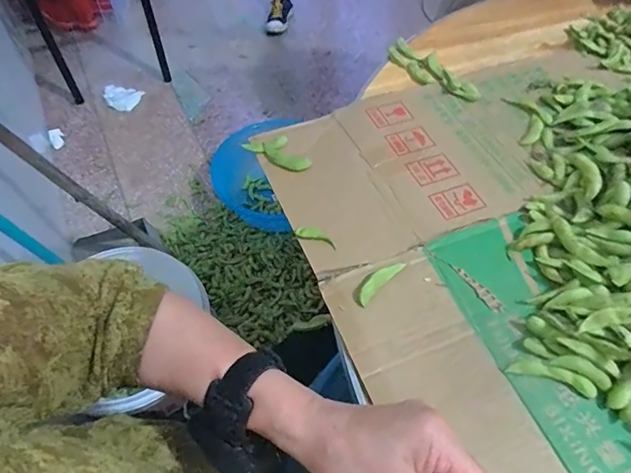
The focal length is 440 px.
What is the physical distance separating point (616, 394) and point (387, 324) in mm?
191

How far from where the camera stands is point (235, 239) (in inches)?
52.25

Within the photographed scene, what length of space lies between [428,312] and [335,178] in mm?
188

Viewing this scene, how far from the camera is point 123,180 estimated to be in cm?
154.4

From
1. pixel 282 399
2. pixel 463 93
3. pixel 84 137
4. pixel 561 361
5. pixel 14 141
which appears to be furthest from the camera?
pixel 84 137

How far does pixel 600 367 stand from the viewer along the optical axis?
36.7 centimetres

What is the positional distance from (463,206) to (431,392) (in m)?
0.210

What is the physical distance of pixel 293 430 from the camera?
0.901 feet

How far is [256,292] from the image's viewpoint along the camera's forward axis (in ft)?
3.826

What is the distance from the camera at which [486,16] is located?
2.322ft

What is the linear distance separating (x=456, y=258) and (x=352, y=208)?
12.1cm

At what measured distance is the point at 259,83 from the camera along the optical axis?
1.843 m

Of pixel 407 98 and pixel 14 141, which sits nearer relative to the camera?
pixel 407 98

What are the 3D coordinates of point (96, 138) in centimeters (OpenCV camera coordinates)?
(-82.3, -36.8, 164.9)

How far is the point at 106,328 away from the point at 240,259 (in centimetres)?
94.1

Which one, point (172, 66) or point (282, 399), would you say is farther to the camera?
point (172, 66)

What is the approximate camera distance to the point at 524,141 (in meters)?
0.541

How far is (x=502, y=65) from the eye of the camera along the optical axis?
0.640m

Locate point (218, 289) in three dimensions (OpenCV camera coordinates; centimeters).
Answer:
(-25.7, 14.1, 116.6)

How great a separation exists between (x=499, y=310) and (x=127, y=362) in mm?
325

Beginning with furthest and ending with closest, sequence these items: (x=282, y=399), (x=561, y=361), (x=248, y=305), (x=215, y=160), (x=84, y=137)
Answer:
(x=84, y=137), (x=215, y=160), (x=248, y=305), (x=561, y=361), (x=282, y=399)

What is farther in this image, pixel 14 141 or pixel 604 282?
pixel 14 141

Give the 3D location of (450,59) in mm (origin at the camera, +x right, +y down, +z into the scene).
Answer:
(199, -260, 645)
